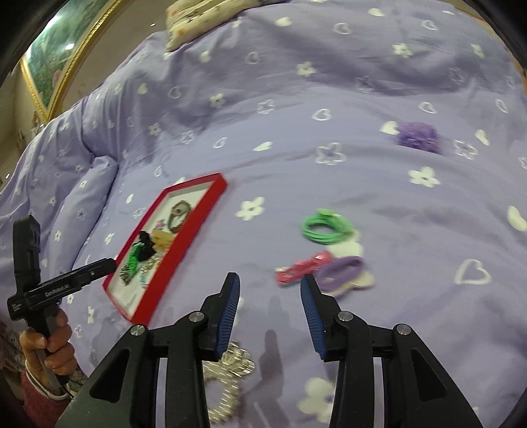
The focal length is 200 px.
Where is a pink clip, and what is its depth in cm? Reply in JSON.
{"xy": [302, 268], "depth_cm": 19.5}
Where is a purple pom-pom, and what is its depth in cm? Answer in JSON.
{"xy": [420, 136], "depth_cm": 20.9}
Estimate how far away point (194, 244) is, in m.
0.292
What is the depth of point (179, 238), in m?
0.277
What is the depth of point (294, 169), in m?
0.303
